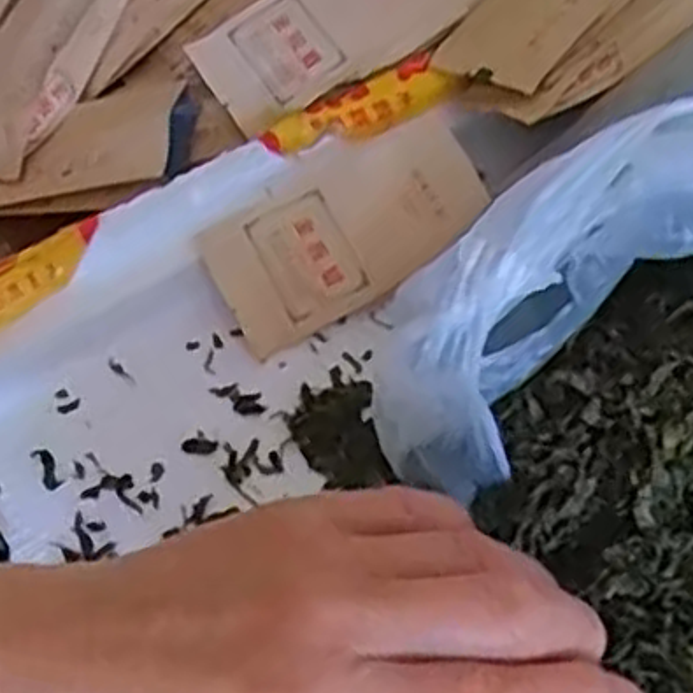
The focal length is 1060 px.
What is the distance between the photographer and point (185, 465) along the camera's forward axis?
36.5 cm

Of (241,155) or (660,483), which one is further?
(241,155)

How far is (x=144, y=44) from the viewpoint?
0.458 metres

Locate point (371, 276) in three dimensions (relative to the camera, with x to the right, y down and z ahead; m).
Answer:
(0.009, -0.026, 0.398)

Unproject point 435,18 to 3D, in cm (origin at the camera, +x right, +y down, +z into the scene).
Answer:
(3.7, -13.6, 43.7)

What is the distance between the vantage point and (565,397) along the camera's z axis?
33.5cm

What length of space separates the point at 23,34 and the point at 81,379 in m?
0.176

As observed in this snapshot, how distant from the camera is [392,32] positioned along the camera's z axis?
1.409 ft

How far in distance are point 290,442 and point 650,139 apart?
155 mm

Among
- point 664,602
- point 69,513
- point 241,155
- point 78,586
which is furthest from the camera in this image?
point 241,155

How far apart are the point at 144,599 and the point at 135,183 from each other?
0.195 metres

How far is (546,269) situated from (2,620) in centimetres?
17.9

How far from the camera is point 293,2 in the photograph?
43.0 cm

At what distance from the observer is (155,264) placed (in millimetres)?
384

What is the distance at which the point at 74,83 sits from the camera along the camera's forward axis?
0.443 m

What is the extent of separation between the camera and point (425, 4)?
0.436m

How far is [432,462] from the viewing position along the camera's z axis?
33.7 centimetres

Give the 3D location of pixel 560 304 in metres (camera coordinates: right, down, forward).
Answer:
(0.067, -0.013, 0.332)

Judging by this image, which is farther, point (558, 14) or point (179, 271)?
point (558, 14)

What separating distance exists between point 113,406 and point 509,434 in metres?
0.139

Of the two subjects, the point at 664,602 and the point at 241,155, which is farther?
the point at 241,155

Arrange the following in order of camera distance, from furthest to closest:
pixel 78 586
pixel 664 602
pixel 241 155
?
1. pixel 241 155
2. pixel 664 602
3. pixel 78 586

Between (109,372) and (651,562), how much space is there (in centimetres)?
19.3
